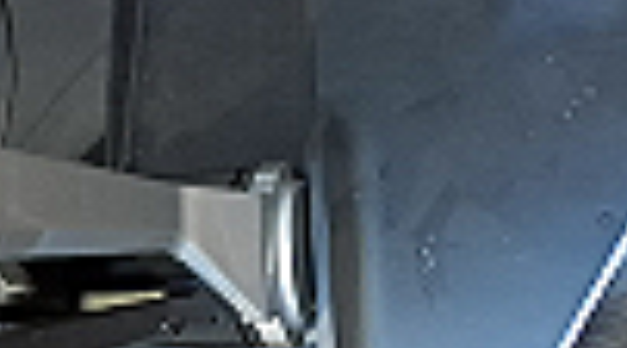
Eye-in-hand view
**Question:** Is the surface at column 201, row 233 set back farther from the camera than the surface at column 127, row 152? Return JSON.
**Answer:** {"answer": false}

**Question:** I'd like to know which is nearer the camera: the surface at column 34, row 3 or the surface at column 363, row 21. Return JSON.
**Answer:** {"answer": "surface at column 363, row 21"}

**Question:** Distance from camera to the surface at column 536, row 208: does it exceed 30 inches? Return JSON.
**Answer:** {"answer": false}

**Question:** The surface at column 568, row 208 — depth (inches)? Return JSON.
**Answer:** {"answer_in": 14.8}

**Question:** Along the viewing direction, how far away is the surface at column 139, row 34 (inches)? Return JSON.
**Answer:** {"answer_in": 20.5}

